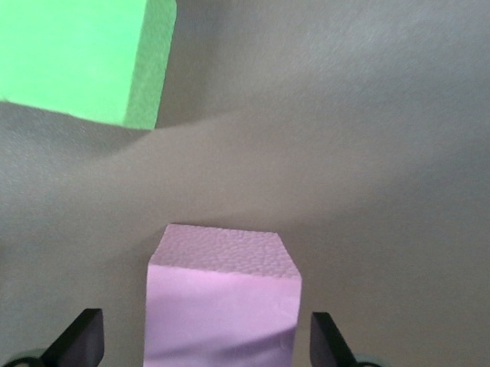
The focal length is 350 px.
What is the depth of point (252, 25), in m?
0.171
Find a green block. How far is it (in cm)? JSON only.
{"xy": [74, 44], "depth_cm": 11.6}
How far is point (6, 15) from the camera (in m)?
0.113
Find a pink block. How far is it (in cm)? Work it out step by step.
Location: (223, 291)
Endpoints: (146, 316), (296, 323)
Size in the image = sqrt((296 - 146)^2 + (323 - 316)^2) = 150 px
True size: about 5.7 cm
Distance = focal length * true size / size in the image = 350 * 5.7 / 150 = 13.3 cm
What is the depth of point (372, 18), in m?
0.172
